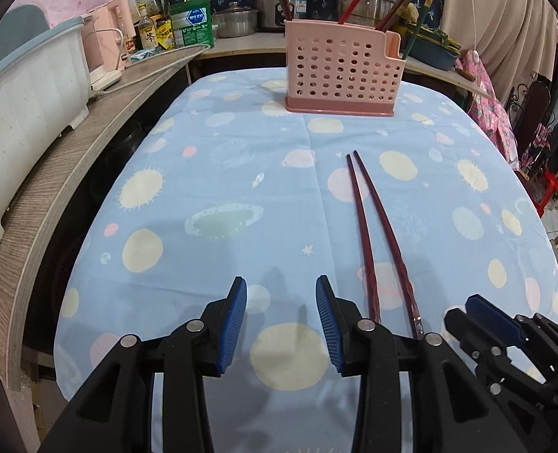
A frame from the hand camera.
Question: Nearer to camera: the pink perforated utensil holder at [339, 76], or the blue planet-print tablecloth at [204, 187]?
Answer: The blue planet-print tablecloth.

